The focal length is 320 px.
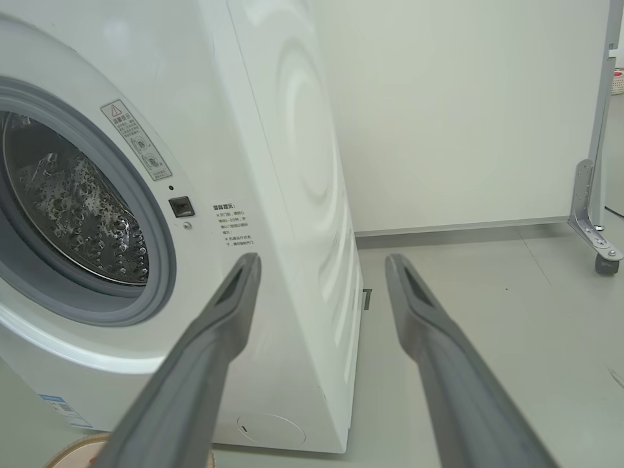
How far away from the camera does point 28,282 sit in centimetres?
42.7

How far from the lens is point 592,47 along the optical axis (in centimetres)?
60.0

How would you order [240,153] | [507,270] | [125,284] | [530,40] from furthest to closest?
1. [507,270]
2. [530,40]
3. [125,284]
4. [240,153]

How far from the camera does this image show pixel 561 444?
0.44m

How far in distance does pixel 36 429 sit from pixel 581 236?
4.293 ft

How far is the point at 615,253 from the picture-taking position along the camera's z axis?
0.67 m

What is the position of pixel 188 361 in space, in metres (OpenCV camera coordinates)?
(-0.026, 0.027, 0.066)

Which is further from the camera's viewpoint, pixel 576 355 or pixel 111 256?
pixel 576 355

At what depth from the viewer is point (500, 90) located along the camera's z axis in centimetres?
67.7

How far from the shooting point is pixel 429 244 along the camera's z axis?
951 millimetres

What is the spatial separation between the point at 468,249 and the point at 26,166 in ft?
3.18

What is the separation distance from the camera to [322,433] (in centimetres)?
44.9

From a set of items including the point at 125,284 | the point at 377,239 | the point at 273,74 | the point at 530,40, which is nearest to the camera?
the point at 273,74

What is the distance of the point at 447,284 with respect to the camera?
0.78 m

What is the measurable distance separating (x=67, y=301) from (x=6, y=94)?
27.9cm

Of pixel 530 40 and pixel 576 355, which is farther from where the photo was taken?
pixel 530 40

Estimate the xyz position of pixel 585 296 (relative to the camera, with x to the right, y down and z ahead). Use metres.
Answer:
(0.577, 0.132, 0.657)

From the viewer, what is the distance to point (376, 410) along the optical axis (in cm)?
54.8

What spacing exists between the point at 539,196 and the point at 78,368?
1.02 metres

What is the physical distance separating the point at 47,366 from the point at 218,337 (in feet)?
1.97

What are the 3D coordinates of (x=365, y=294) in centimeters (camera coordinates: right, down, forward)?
(13.8, 15.6, 81.9)

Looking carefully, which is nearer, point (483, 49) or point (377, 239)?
point (483, 49)

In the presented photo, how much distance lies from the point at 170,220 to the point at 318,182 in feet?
0.71
